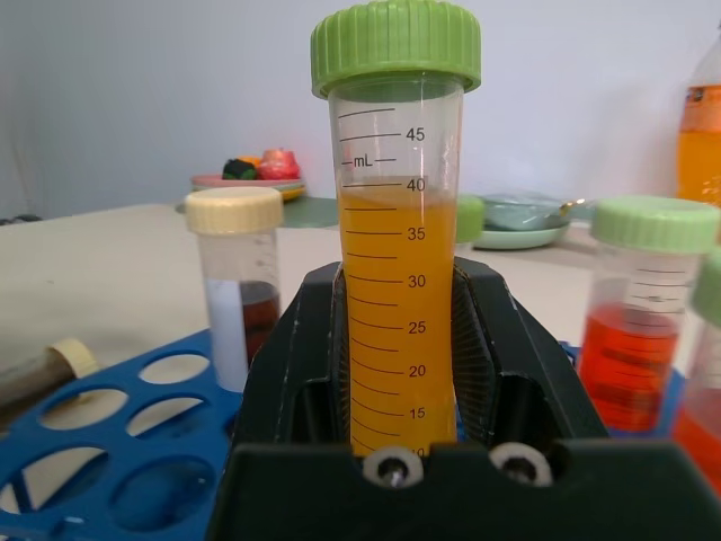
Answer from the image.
- Depth estimate for the green cap located at x=395, y=47, please. Report lengths in mm.
= 71
- camera to point x=486, y=290 distance pls
Report lengths in mm.
= 86
- Camera-to-point x=524, y=353 range (mm)?
= 67
- Need to know how much deeper point x=515, y=212 is than point x=389, y=163. Report lengths in mm.
= 411
